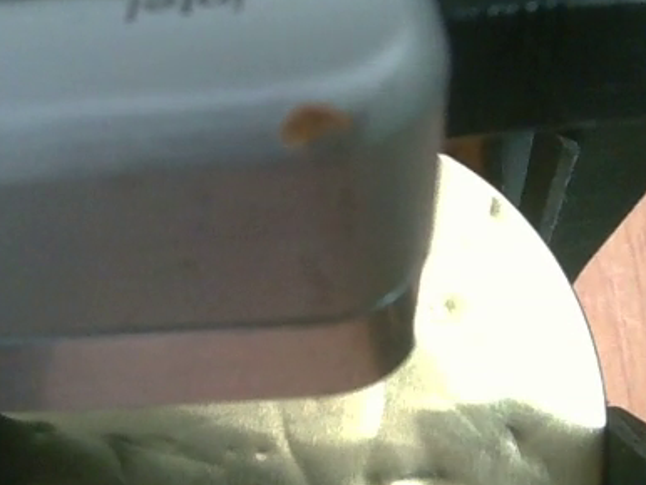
The spot at pixel (481,116) has a depth from the camera of 53 mm.
The spot at pixel (476,347) has a depth from the camera of 86 mm.
The spot at pixel (392,459) has a depth from the camera of 84 mm.
The spot at pixel (268,432) has a depth from the camera of 86 mm.
The spot at pixel (551,228) has a depth from the camera of 85 mm.
